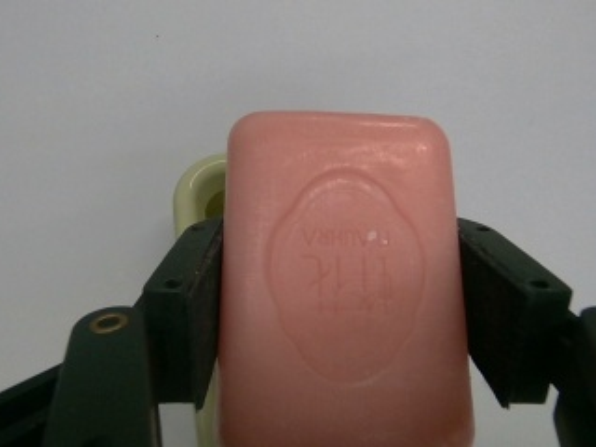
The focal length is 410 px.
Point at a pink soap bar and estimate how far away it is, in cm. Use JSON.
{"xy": [343, 351], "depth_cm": 7.7}
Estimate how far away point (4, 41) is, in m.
0.220
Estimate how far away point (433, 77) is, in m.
0.226
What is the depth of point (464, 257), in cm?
8.6
